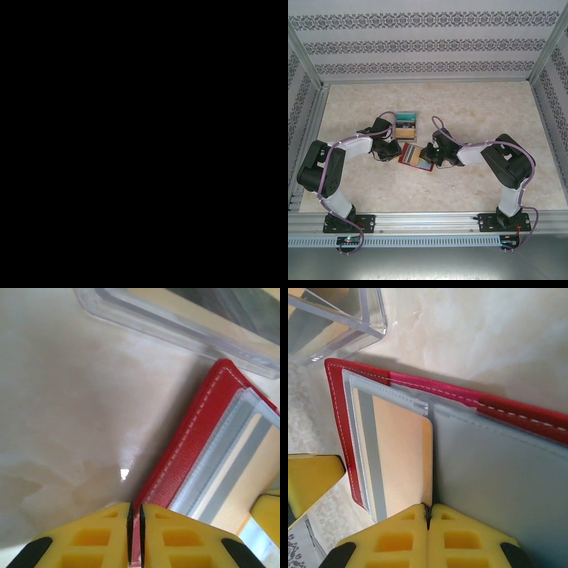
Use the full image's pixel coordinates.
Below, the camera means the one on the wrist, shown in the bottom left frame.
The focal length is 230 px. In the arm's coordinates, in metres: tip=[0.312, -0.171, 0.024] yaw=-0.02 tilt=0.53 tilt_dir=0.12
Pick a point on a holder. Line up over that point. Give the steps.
Holder: pixel (186, 446)
Going straight down, the gripper lands at: (129, 505)
Gap right in the image ≈ 0.024 m
Gap up in the image ≈ 0.024 m
Image right, in the arm's axes = (cos(yaw), sin(yaw)) = (cos(-0.02), sin(-0.02)) = (1.000, -0.020)
Image up, in the arm's axes = (-sin(yaw), cos(yaw)) = (0.020, 1.000)
Move = gap right · image right + gap up · image up = 0.024 · (1.000, -0.020) + 0.024 · (0.020, 1.000) = (0.024, 0.024) m
New position = tip + move = (0.312, -0.171) + (0.024, 0.024) = (0.336, -0.147) m
Length of the move = √(0.024² + 0.024²) = 0.034 m
Lined up before moving (within 0.02 m)? 0.034 ≥ 0.02, so no
